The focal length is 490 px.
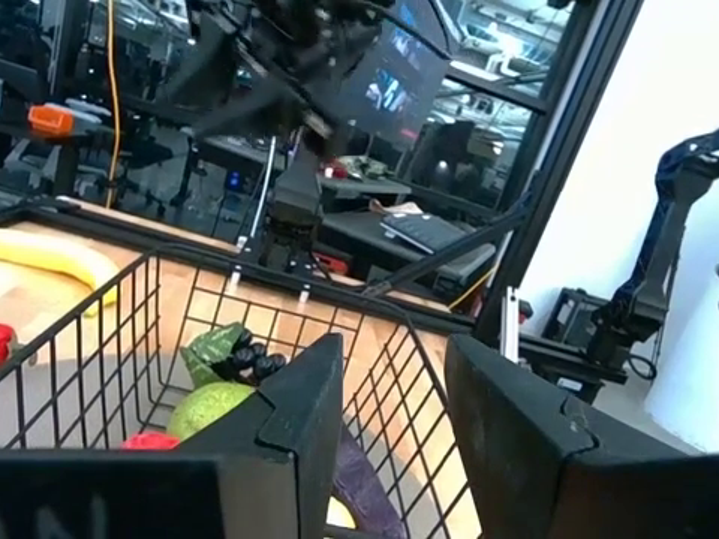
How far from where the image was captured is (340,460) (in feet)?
1.058

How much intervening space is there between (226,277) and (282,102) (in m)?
0.393

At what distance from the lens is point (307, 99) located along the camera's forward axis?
39.3cm

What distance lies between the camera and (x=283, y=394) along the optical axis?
0.242 ft

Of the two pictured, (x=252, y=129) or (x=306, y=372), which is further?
(x=252, y=129)

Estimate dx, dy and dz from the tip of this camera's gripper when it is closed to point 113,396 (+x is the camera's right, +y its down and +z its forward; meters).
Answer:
(-0.209, 0.083, 0.278)

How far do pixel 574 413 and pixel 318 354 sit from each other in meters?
0.045

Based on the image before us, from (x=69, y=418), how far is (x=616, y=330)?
81.3 centimetres

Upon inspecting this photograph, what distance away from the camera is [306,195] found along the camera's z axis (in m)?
0.717

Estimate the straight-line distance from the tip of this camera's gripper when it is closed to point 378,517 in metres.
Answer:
0.222

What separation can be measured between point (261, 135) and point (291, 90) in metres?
0.047

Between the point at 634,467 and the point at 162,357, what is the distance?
48.1 centimetres

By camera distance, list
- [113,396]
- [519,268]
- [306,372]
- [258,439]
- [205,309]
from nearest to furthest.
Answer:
[258,439] → [306,372] → [113,396] → [205,309] → [519,268]

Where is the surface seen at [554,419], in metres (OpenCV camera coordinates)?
(0.027, 0.020, 0.066)

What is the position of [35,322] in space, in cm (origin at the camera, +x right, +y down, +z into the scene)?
(-31.0, 5.1, 45.4)

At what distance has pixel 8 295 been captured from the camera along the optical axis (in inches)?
19.09

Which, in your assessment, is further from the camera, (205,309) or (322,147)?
(205,309)

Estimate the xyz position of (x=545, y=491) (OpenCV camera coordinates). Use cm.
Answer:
(2.4, 2.8, 6.2)

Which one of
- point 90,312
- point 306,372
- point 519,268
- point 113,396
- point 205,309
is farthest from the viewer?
point 519,268

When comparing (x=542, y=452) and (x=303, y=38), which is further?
(x=303, y=38)

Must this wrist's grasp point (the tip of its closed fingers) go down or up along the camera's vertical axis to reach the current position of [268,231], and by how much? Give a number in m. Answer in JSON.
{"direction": "up", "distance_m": 0.078}

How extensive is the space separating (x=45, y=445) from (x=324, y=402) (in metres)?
0.328

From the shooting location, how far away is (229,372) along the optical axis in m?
0.397

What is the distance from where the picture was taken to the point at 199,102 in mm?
410

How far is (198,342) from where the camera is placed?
1.359 feet

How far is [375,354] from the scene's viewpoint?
64.6 cm

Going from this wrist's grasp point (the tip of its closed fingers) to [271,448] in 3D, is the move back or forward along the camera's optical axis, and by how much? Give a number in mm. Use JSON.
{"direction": "back", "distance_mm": 51}
